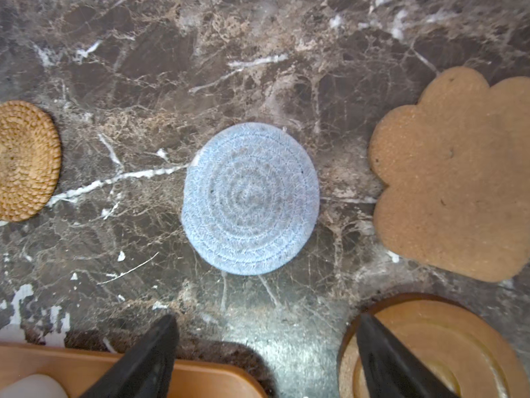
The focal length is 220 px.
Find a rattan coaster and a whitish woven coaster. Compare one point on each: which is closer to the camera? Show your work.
Rattan coaster: at (14, 147), depth ≈ 20.9 cm
Whitish woven coaster: at (251, 188), depth ≈ 16.6 cm
Compare the depths: 16.6 < 20.9
Closer to the camera: whitish woven coaster
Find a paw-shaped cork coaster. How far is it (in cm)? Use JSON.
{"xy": [480, 173], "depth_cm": 13.9}
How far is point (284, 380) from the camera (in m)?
0.17
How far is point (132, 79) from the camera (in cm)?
19.3
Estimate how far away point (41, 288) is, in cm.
20.6
